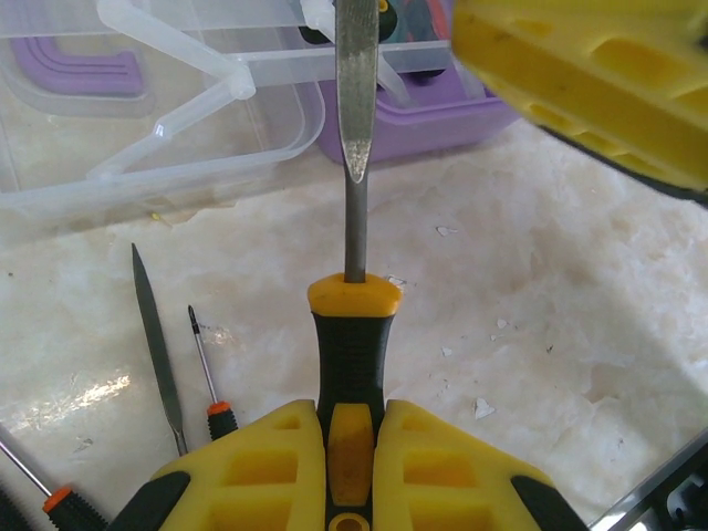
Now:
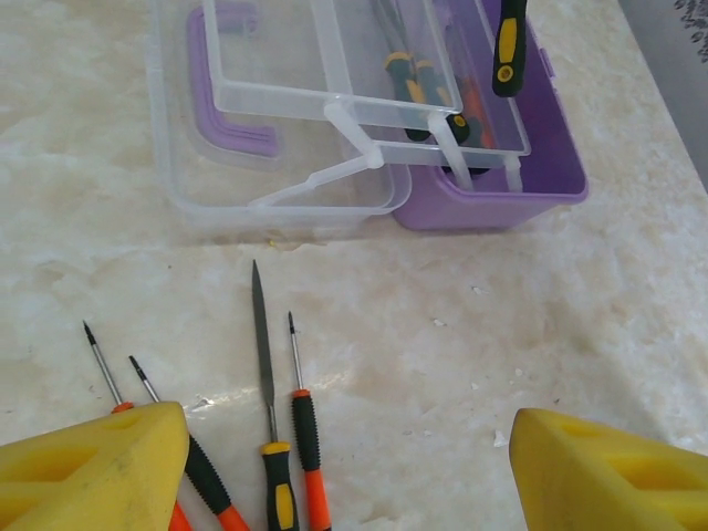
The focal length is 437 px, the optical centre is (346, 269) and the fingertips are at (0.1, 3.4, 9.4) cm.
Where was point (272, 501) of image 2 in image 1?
out of view
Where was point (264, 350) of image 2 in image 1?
[162, 360]
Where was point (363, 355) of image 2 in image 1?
[299, 341]
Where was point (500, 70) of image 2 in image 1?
out of view
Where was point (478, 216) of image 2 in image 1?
[431, 137]
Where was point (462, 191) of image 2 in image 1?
[396, 110]
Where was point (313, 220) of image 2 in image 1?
[208, 176]
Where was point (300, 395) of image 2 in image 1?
[214, 412]
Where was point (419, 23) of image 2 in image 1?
out of view
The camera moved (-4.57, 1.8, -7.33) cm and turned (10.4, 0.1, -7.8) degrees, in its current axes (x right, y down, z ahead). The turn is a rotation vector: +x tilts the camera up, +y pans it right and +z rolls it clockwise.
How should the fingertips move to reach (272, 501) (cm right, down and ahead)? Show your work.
In image 1: out of view, so can't triangulate
Depth ≈ 23.8 cm
Right of the camera ≈ -4.1 cm
Down from the camera ≈ 12.8 cm
From the fingertips = (right, down, depth) - fingertips = (-4.1, 12.8, 23.8) - (0.1, 3.4, 9.4) = (-4.2, 9.4, 14.4) cm
Would closing now pinch that exact spot? no
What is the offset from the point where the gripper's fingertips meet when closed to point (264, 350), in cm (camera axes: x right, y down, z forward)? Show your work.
In image 1: (162, 360)
Lens distortion: small
Corrected for the turn = (162, 360) rotated by (-10.4, -0.1, 7.8) degrees = (135, 419)
Disparity in x = 135 - 264 = -129 px
Pixels from centre = 135 - 346 = -211 px
Depth = (focal length · move right - pixels from centre · move ahead) / disparity = (437 · (-4.57) - (-211) · (-7.33)) / (-129) = (-1997.09 - 1546.63) / (-129) = -3543.72 / (-129) = 27.5 cm
Right of the camera = (x - centre x) · depth / focal length = (264 - 346) · 27.5 / 437 = -5.2 cm
Down from the camera = (y - centre y) · depth / focal length = (350 - 269) · 27.5 / 437 = 5.1 cm
From the fingertips = (right, down, depth) - fingertips = (-5.2, 5.1, 27.5) - (0.1, 3.4, 9.4) = (-5.3, 1.7, 18.1) cm
Would closing now pinch that exact spot? no
